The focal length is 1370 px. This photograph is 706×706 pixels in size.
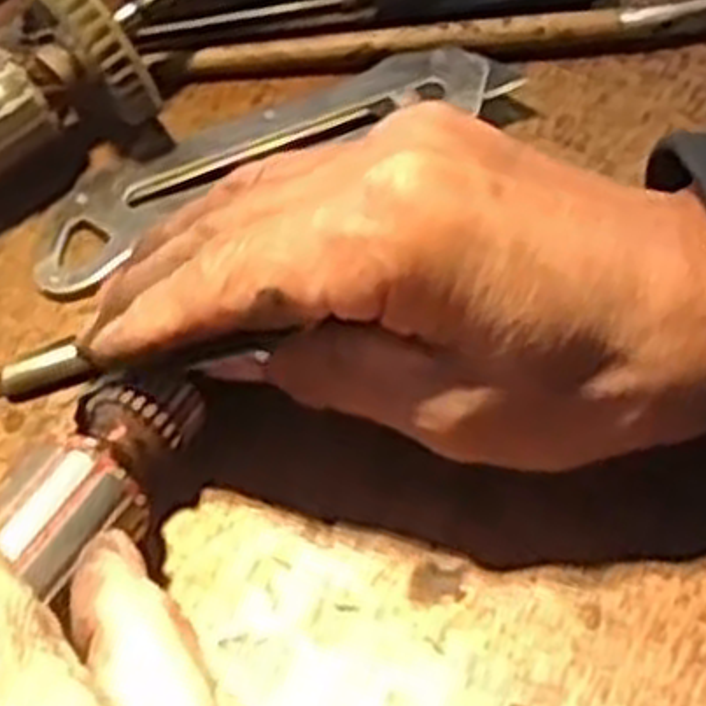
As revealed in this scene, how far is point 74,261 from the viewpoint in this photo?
0.366 meters

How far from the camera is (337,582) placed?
12.38 inches

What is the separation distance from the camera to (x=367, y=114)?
376 millimetres

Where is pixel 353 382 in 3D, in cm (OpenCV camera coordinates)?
(0.0, 0.6, 29.8)

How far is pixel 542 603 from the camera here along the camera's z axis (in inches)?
12.12

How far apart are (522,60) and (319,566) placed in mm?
162

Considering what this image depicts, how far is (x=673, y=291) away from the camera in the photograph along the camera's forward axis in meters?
0.282

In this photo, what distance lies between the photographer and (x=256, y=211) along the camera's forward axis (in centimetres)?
30.0

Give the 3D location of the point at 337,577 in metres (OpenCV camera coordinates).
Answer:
(-0.003, 0.049, 0.315)

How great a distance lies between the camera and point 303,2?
0.399 meters

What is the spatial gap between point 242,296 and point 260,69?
0.134m

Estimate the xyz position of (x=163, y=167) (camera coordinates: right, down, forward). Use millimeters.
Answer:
(-52, -52, 379)

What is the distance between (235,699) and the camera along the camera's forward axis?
0.995 feet

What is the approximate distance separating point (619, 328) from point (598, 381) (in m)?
0.012

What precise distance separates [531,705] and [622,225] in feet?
0.336

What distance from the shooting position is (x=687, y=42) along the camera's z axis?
392 mm
